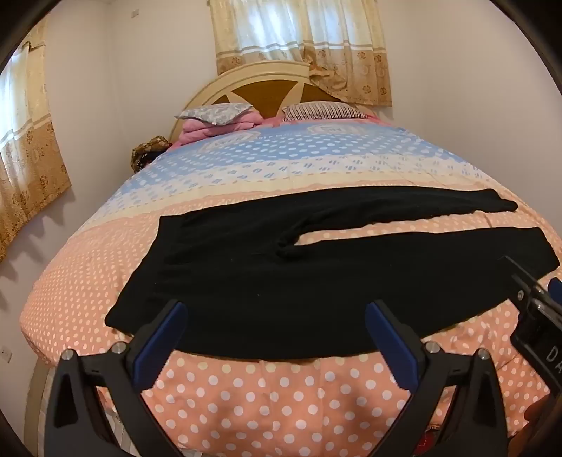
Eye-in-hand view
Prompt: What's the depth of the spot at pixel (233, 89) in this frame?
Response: Around 141.6 centimetres

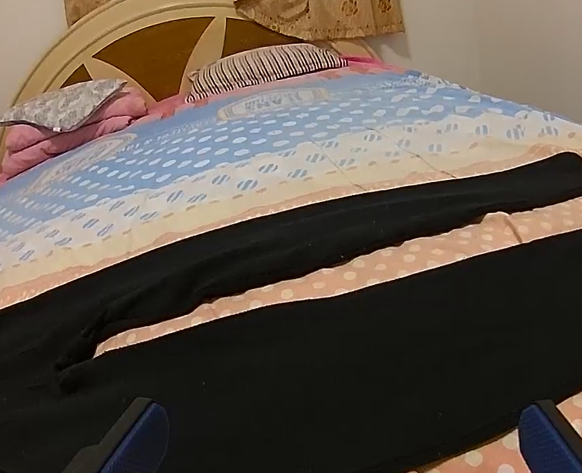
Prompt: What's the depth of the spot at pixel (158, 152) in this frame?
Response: Around 90.1 centimetres

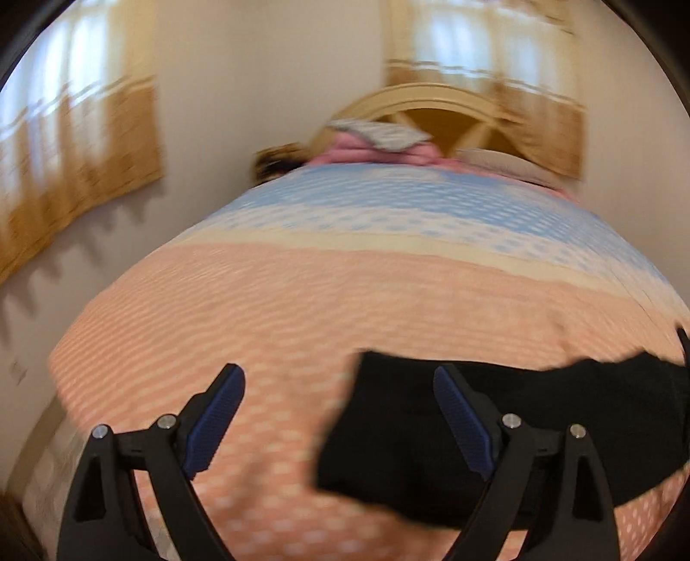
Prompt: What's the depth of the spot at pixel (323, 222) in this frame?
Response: Around 51.8 centimetres

